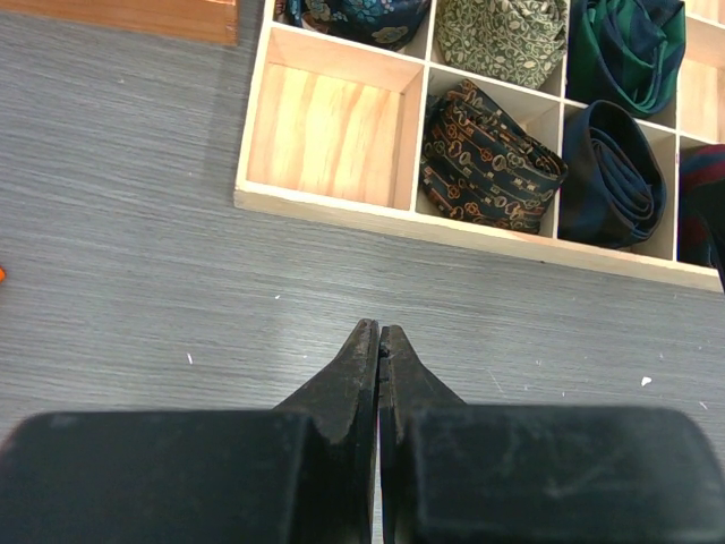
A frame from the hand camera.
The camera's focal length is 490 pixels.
[request] Fingertips to the pale wooden divided tray at (337, 99), what's the distance? [m]
[reply] 0.262 m
